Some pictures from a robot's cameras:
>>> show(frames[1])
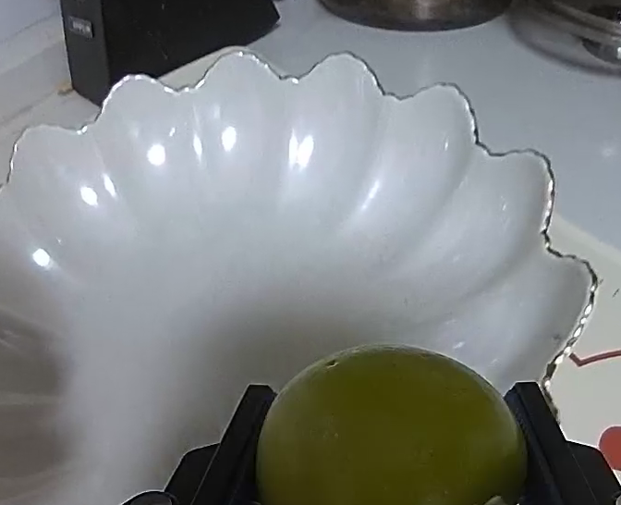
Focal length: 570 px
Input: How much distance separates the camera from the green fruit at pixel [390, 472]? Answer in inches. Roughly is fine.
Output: 3
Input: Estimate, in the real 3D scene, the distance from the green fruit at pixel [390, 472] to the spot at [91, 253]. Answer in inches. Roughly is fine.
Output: 10
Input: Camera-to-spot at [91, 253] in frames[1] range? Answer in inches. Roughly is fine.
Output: 11
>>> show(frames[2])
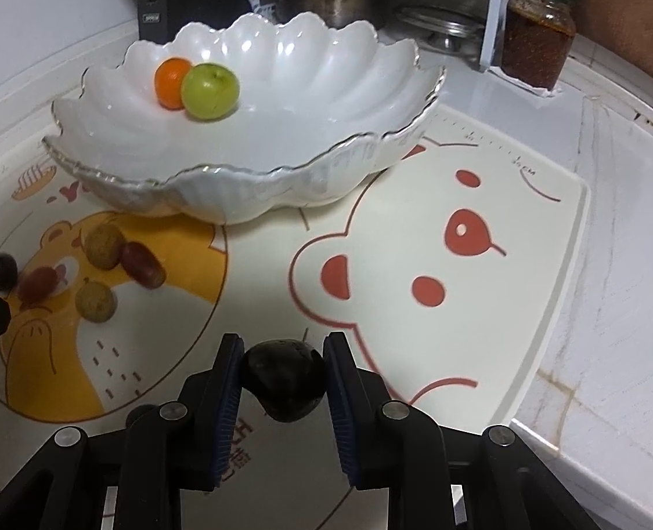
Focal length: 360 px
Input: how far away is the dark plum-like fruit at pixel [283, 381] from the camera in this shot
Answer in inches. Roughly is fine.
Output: 4
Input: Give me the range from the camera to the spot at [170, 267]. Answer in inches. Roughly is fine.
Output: 8
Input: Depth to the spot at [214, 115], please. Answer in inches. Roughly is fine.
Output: 10
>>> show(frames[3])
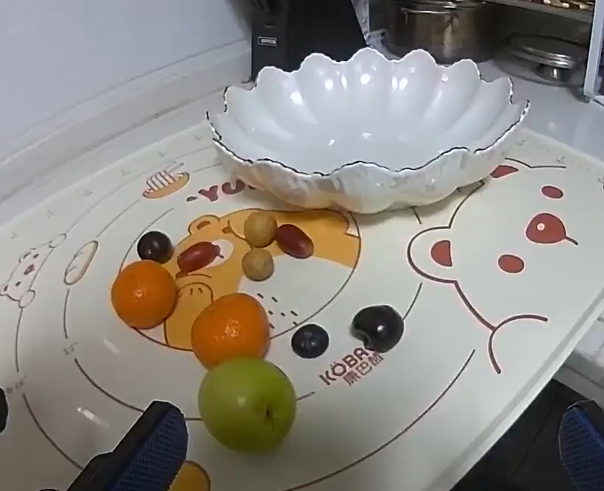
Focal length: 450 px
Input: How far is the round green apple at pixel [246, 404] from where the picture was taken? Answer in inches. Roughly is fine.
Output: 8
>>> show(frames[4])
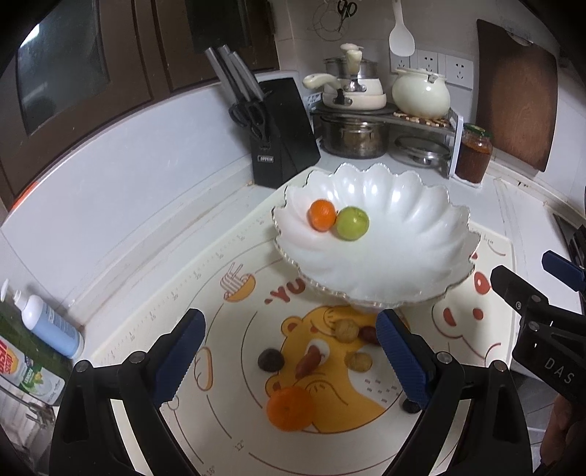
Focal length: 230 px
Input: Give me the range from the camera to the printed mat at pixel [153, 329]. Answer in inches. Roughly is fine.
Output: 10
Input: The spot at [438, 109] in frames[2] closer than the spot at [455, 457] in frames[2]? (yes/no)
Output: No
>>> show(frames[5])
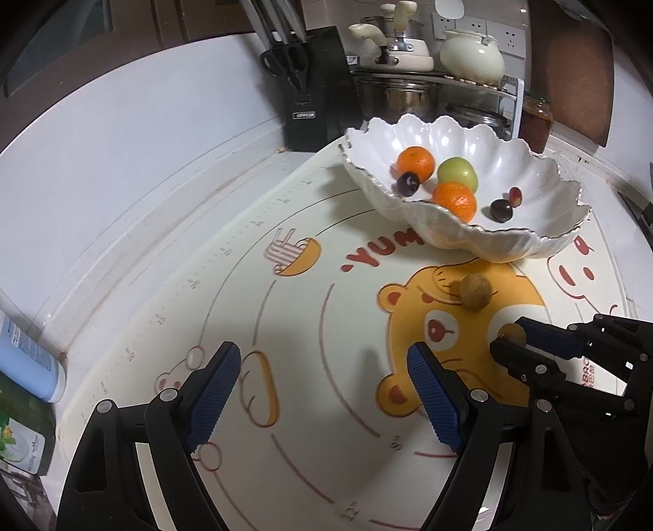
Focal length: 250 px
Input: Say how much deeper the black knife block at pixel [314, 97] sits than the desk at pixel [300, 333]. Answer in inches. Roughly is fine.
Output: 6
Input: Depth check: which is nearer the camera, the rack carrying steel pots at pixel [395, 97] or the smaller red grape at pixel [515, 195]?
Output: smaller red grape
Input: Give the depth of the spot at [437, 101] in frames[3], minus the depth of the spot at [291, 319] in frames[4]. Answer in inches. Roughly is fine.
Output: 8
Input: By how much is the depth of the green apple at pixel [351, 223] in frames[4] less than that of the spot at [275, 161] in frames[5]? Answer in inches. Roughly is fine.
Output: 4
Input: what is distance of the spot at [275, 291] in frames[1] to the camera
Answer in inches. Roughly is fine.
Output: 11
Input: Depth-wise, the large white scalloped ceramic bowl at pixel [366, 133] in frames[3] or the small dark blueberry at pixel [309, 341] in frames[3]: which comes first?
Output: small dark blueberry
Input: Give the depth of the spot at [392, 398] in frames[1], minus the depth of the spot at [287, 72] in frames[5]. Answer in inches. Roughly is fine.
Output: -8
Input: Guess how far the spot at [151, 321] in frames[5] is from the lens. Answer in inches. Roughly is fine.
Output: 8
